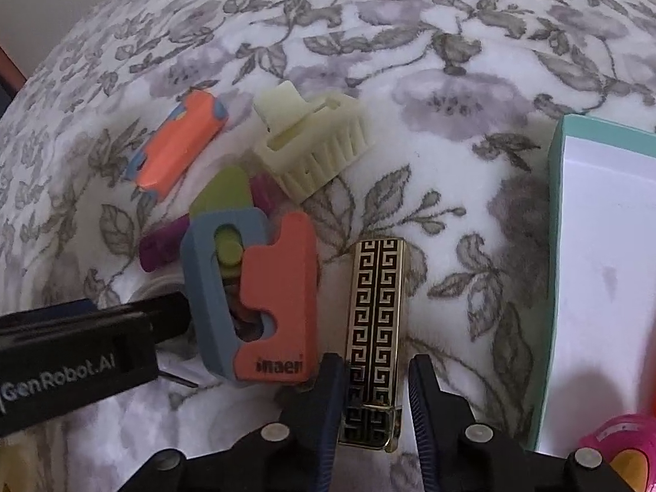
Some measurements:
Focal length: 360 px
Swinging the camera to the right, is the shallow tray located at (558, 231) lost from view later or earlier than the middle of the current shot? Later.
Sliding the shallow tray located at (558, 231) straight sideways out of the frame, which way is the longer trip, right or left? Left.
